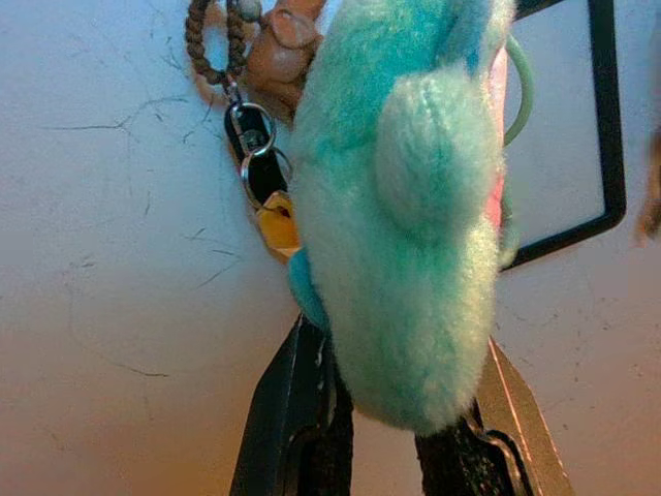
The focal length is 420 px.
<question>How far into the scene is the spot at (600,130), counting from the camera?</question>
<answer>It's roughly 154 mm from the lens.</answer>
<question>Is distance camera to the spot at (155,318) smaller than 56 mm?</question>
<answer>no</answer>
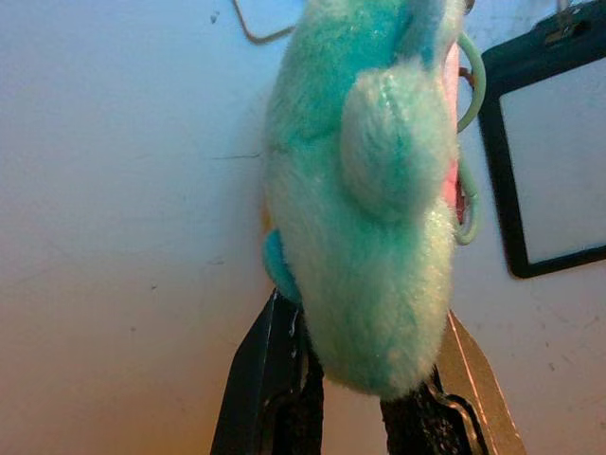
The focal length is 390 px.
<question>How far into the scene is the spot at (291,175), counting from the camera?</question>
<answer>It's roughly 62 mm from the lens.</answer>
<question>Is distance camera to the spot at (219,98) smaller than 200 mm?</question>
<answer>yes</answer>
